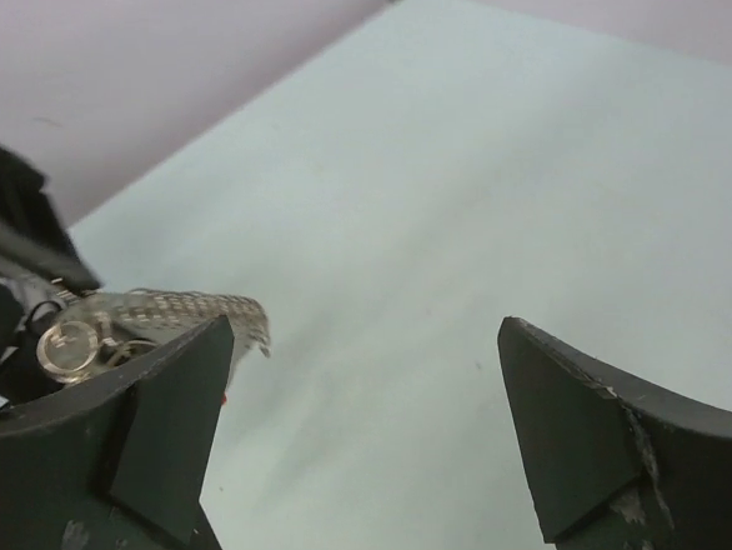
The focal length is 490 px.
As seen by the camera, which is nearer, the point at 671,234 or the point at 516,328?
the point at 516,328

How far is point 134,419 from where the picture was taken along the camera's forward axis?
0.290 ft

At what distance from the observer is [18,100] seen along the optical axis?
0.639 metres

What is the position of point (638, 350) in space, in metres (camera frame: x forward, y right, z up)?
(0.378, 0.213, -0.059)

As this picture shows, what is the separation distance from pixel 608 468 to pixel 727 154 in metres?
0.514

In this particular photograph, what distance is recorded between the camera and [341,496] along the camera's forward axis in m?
0.377

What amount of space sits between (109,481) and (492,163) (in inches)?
20.95

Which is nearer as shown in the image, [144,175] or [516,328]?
[516,328]

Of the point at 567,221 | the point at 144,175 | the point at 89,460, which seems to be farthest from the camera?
the point at 144,175

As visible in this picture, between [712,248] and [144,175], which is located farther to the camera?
[144,175]

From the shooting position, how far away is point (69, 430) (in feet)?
0.230

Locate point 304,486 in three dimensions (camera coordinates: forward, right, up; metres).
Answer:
(0.390, -0.049, -0.169)

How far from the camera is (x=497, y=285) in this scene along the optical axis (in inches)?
17.79

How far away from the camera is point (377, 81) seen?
0.722m

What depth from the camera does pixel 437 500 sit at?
0.355 m

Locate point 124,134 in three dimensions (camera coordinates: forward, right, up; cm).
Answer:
(73.9, -36.8, 21.4)

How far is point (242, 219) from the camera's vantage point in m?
0.614

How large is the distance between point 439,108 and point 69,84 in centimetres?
50.5

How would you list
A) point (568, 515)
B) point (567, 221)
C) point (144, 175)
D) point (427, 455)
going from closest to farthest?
point (568, 515)
point (427, 455)
point (567, 221)
point (144, 175)

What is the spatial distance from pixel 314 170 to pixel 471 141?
20.2 centimetres

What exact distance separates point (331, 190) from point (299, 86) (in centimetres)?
27.3

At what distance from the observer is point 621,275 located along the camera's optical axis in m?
0.421

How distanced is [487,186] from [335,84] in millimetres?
348
